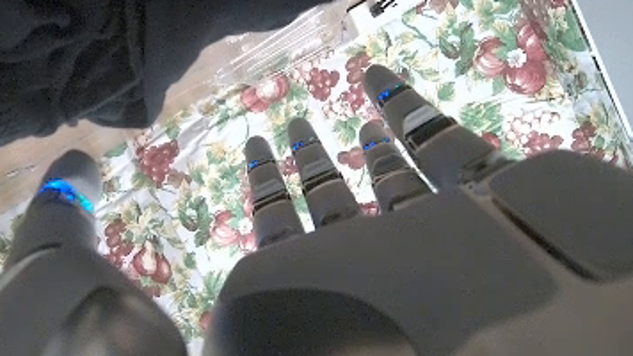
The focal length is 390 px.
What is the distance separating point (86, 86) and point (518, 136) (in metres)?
0.821

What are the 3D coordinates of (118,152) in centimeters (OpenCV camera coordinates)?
(-40.2, -4.8, 74.5)

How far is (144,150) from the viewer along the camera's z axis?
74.2 cm

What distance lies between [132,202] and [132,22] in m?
0.728

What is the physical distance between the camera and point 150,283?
0.806 meters

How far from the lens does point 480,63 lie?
2.546 feet

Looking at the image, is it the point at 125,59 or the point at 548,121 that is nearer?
the point at 125,59

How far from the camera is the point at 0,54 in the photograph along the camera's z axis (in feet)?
0.357

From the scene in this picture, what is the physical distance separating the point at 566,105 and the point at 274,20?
0.810m

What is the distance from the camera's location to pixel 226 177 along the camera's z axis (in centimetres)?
76.0

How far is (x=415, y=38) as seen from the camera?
768 mm

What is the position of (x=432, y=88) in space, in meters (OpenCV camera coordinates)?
(0.219, -0.163, 0.787)

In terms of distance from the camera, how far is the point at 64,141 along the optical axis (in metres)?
0.446

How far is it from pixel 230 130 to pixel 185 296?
32.4 cm

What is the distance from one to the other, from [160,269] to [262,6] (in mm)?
782

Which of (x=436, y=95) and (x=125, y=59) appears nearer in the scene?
(x=125, y=59)

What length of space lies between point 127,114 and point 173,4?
0.082 m

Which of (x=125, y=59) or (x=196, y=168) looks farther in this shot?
(x=196, y=168)

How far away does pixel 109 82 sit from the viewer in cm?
13.1

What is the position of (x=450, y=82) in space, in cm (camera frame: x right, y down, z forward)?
(25.2, -17.1, 78.6)

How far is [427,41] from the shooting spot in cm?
77.1
